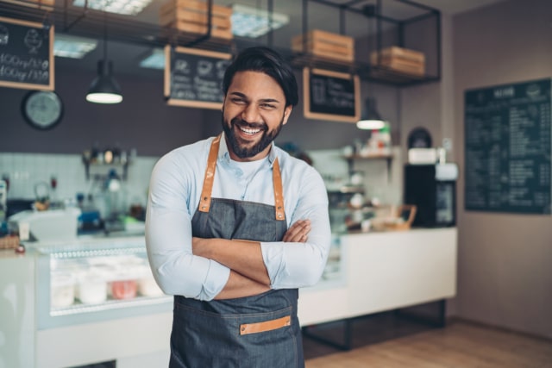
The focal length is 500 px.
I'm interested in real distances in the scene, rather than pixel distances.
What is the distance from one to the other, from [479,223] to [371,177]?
1.25m

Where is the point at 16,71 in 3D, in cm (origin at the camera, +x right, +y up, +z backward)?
(-165, 71, -318)

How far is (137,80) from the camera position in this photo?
25.6 ft

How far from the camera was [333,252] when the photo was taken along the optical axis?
4055 millimetres

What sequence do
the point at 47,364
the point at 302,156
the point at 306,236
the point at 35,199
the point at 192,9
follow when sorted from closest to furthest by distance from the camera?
the point at 306,236 → the point at 47,364 → the point at 192,9 → the point at 302,156 → the point at 35,199

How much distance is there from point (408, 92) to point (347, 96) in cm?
112

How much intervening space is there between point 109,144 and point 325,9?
4.06m

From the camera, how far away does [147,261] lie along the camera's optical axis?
3141 mm

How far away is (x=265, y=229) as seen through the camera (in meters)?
1.52

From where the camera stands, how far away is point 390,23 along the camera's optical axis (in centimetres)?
545

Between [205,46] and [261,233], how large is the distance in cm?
287

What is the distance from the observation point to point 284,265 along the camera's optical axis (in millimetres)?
1428

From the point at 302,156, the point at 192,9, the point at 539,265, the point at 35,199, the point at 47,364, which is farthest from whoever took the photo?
the point at 35,199

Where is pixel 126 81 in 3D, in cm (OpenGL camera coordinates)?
(-230, 158, -768)

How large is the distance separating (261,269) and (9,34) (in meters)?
2.69

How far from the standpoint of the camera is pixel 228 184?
1515mm

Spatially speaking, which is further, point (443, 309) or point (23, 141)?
point (23, 141)

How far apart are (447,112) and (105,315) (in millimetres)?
3865

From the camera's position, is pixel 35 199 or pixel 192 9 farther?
pixel 35 199

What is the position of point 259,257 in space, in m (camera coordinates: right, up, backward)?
(-0.05, -0.21, -1.41)

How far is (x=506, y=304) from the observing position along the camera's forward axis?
15.4 ft

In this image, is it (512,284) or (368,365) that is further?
(512,284)

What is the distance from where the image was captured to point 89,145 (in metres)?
7.28
